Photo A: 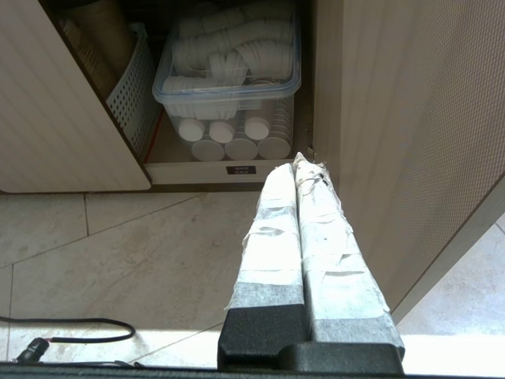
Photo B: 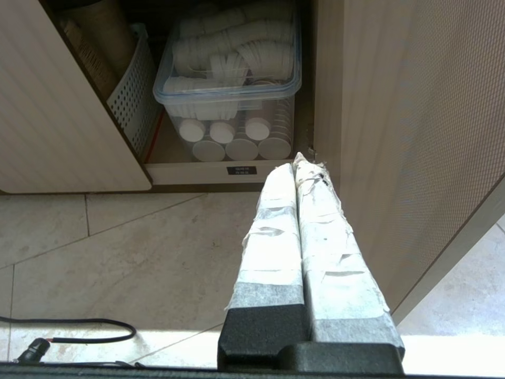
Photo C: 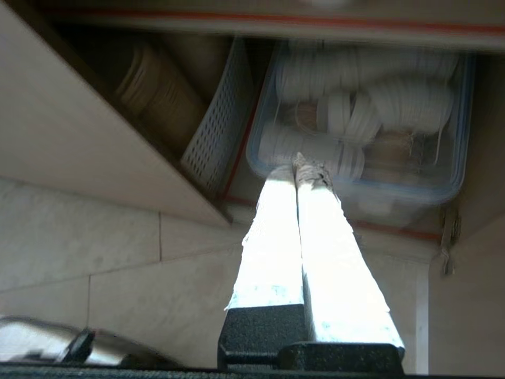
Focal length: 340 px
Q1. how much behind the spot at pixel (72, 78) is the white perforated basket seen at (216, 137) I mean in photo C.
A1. 13.9 in

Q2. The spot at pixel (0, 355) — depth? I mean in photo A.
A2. 28.5 in

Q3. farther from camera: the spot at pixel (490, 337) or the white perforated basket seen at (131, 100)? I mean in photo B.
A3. The white perforated basket seen at (131, 100)

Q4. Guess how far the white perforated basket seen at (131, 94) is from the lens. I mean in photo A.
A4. 32.3 in

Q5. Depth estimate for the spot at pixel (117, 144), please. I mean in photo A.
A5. 29.1 in

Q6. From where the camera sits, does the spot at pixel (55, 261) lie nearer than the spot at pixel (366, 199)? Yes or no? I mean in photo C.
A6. No

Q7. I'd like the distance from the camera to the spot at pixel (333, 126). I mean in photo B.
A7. 18.8 in

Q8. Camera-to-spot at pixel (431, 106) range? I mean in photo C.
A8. 19.6 in

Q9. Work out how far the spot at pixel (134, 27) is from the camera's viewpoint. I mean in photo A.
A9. 34.9 in

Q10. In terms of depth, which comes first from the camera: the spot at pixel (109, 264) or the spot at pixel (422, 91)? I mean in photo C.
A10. The spot at pixel (422, 91)

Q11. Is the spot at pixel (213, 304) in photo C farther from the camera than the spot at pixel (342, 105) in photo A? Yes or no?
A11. Yes

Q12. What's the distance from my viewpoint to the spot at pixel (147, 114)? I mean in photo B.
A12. 36.1 in

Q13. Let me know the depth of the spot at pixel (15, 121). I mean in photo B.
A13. 27.5 in

